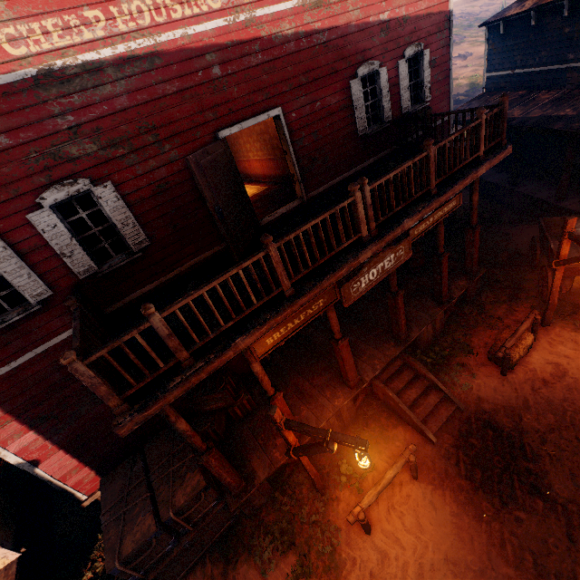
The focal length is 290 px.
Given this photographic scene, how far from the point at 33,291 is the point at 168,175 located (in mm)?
3358

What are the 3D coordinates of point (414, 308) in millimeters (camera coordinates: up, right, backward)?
(-583, 3911, -9102)

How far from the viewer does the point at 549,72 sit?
38.7 feet

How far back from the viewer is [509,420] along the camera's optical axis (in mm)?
6754

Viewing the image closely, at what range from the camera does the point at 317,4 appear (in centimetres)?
670

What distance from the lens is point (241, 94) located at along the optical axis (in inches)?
251

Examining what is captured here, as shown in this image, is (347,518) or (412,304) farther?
(412,304)

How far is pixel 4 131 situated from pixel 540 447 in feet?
38.1

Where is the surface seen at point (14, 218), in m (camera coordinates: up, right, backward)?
(1.22, -4.75, -4.99)

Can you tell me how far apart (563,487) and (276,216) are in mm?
8398

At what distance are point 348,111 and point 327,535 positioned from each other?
10.4m

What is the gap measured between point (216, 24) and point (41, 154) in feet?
13.5

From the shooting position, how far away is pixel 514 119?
11789mm

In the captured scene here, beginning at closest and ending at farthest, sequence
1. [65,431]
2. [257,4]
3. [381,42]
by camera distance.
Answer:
[257,4]
[65,431]
[381,42]

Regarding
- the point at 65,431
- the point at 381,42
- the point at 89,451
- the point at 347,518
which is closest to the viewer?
the point at 347,518

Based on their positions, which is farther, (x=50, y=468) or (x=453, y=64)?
(x=453, y=64)

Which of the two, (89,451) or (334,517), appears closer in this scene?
(334,517)

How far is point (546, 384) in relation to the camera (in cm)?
711

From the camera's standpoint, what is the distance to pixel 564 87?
11.4 meters

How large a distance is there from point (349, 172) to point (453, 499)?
27.9ft

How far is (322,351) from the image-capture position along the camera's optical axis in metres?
8.88

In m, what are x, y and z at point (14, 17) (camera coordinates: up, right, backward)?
(4.04, -4.08, -4.30)

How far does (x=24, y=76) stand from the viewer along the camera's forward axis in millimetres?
4531
